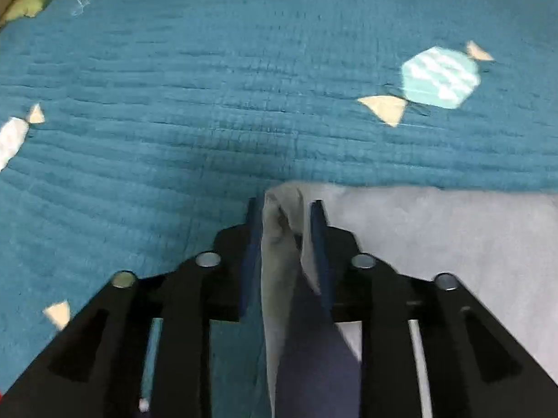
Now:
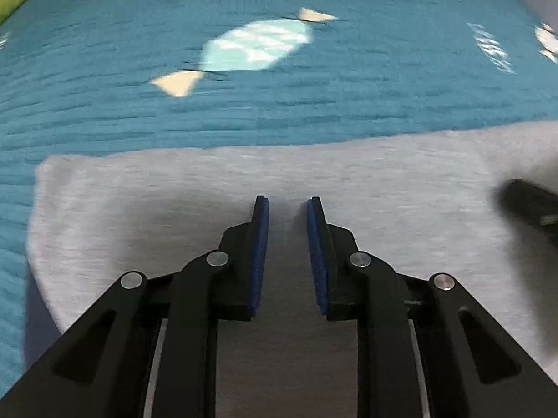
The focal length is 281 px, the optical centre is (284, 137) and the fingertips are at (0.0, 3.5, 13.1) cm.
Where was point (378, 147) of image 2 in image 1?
[529, 202]
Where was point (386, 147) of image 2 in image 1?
[532, 204]
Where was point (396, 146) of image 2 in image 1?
[536, 204]
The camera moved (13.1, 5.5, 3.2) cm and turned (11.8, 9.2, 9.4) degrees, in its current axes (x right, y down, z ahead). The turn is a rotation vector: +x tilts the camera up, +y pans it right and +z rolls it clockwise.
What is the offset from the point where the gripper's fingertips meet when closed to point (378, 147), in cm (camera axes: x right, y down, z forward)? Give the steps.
In image 1: (529, 202)
Lens distortion: too large to triangulate
Estimated depth ≈ 16.0 cm
Right of the camera ≈ 5.6 cm
Down from the camera ≈ 0.6 cm
Offset = (right, down, depth) - fingertips = (5.6, 0.6, 16.0) - (0.0, 3.5, 13.1) = (5.6, -2.9, 2.9) cm
Would closing now pinch that exact spot? no
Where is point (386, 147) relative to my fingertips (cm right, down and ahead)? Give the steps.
In image 1: (532, 204)
Lens distortion: too large to triangulate
Estimated depth ≈ 16.1 cm
Right of the camera ≈ 6.1 cm
Down from the camera ≈ 0.6 cm
Offset = (right, down, depth) - fingertips = (6.1, 0.6, 16.1) - (0.0, 3.5, 13.1) = (6.1, -2.9, 3.0) cm
Would closing now pinch that exact spot? no
